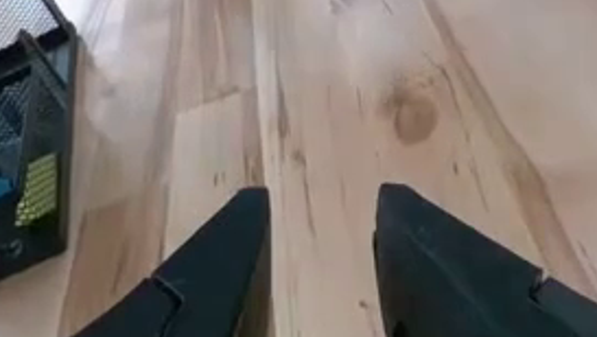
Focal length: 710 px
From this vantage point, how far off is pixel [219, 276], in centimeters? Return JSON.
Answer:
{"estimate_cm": 7.5}
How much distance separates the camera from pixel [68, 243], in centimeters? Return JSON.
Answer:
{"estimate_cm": 31.6}
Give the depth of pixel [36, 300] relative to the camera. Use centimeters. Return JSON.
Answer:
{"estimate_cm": 29.9}
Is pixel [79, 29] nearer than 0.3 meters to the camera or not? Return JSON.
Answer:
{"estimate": false}
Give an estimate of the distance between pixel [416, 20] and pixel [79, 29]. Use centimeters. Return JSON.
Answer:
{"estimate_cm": 24.0}
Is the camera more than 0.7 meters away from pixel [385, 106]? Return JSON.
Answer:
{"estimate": false}
